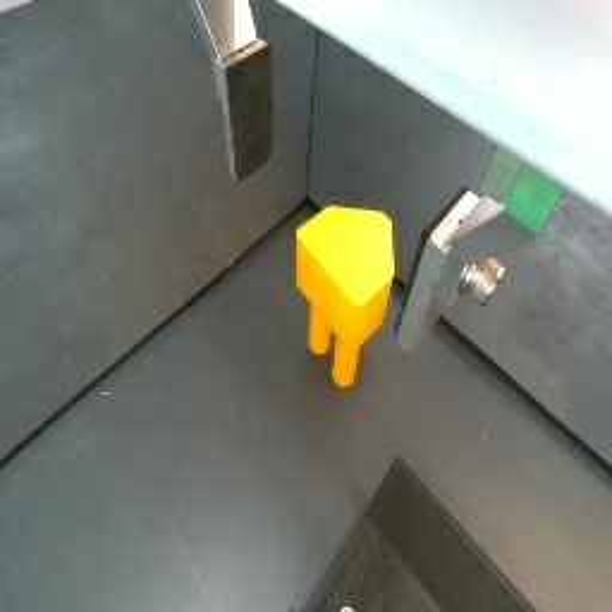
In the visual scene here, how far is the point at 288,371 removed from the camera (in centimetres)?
32.1

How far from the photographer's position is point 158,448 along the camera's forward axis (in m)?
0.289

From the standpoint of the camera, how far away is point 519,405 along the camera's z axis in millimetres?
307

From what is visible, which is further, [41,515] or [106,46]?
[106,46]

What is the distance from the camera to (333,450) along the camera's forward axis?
28.9 centimetres

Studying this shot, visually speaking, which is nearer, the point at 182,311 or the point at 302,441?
the point at 302,441

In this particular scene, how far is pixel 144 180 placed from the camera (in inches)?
12.65

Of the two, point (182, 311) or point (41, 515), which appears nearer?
point (41, 515)

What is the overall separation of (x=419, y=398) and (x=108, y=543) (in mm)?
247

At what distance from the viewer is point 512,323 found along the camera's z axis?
1.004 ft

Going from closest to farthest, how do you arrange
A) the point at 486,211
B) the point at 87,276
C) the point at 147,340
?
the point at 486,211
the point at 87,276
the point at 147,340

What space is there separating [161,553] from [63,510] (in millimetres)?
79

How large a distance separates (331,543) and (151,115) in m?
0.297

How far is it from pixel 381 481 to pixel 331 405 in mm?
59

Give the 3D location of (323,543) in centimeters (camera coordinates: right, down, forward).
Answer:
(1.7, 12.2, 25.9)

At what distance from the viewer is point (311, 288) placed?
0.266 m

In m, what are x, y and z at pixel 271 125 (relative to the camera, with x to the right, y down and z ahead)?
(-0.012, -0.062, 0.168)

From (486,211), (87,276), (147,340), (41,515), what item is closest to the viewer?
(486,211)

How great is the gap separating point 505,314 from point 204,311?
0.262m

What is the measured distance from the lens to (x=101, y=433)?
29.4 centimetres

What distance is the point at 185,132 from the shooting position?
337 mm

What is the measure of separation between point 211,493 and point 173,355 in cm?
10.0

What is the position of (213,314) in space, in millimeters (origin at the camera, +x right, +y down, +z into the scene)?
(-79, 4, 348)
